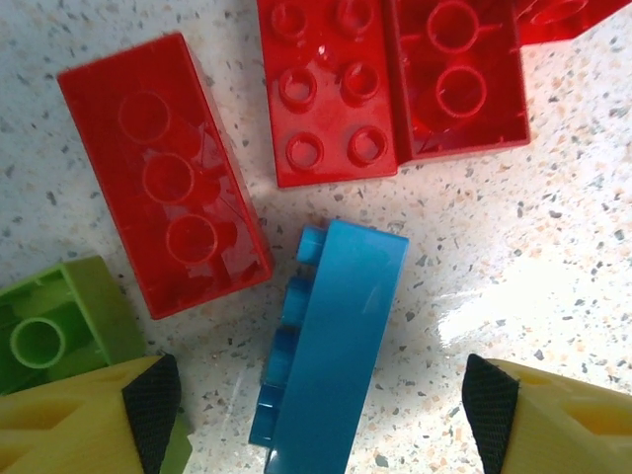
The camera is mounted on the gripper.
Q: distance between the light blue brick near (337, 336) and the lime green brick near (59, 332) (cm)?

6.9 cm

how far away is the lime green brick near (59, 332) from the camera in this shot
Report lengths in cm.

9.5 cm

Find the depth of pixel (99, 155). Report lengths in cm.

9.4 cm

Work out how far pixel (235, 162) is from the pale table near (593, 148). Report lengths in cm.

11.2 cm

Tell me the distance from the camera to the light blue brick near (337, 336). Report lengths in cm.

8.9 cm

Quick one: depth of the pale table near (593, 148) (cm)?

12.1 cm

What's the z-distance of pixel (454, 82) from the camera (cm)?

9.9 cm

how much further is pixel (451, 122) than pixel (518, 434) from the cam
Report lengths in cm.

3.0 cm

